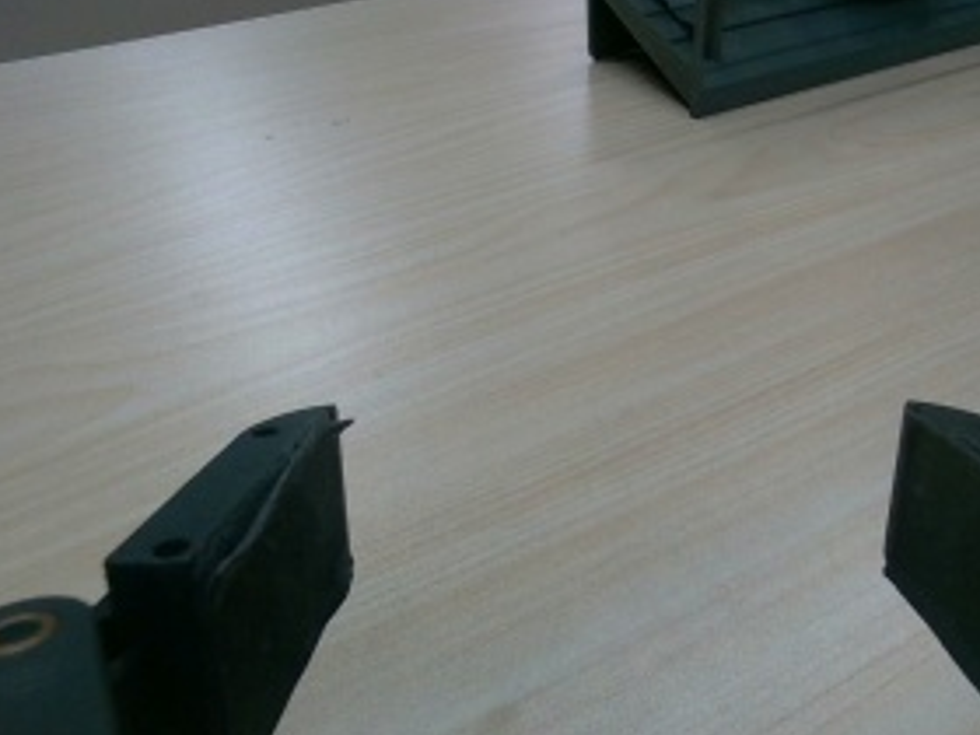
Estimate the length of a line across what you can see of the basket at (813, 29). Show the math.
Actual size: about 21.6 cm
Edge pixels: (589, 45), (978, 45)
Size in the image = 978 - 589 = 389 px
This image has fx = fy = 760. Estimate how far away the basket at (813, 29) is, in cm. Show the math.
Depth = focal length * actual size / size in the image = 760 * 21.6 / 389 = 42.2 cm
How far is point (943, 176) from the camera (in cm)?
31.6
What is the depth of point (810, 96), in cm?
38.0
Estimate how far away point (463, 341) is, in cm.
24.9
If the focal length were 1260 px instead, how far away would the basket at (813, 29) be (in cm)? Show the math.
Depth = focal length * actual size / size in the image = 1260 * 21.6 / 389 = 70.0 cm
